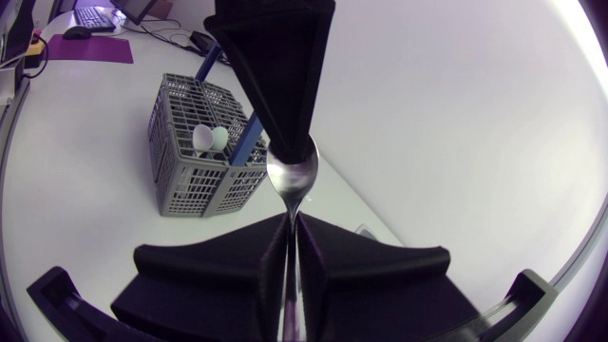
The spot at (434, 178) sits 593 mm from the camera.
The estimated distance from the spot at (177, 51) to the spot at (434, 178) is 1099 mm.
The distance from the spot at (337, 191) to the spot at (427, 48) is 568 mm.
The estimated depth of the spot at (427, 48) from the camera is 552 mm.
